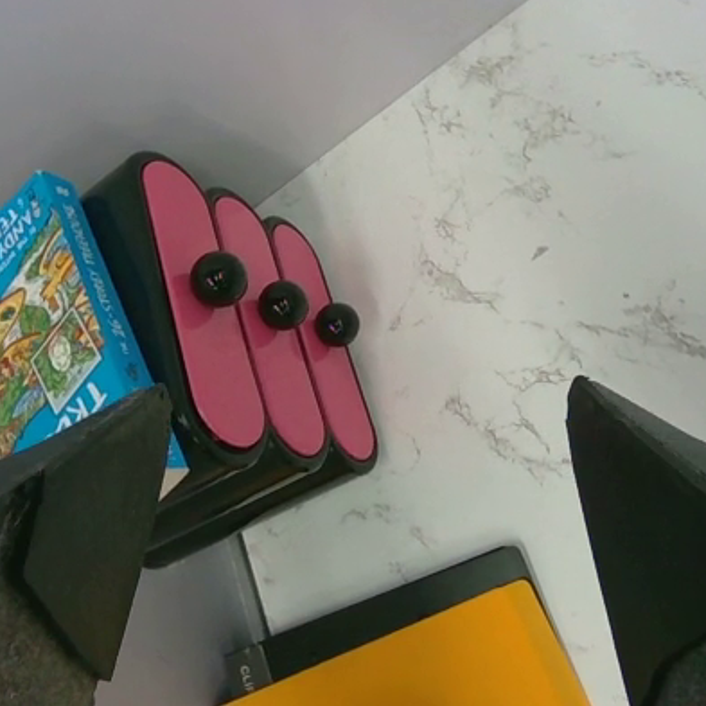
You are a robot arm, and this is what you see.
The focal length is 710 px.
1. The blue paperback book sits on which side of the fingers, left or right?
Left
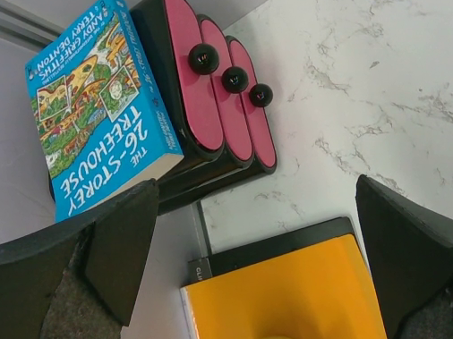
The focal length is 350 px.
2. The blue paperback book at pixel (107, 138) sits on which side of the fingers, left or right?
Left
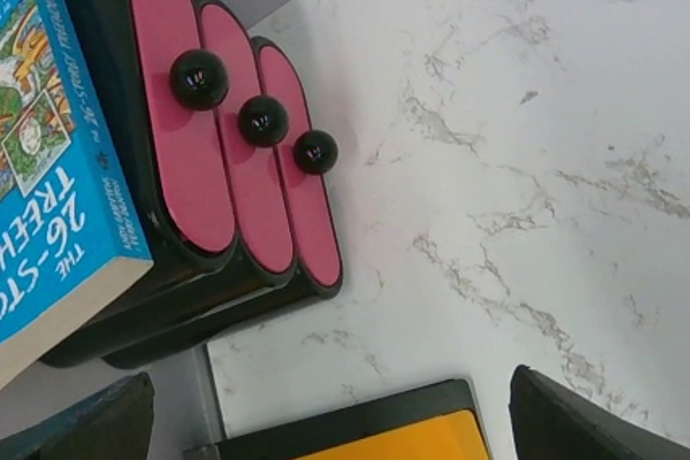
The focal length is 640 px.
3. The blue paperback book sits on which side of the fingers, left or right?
Left
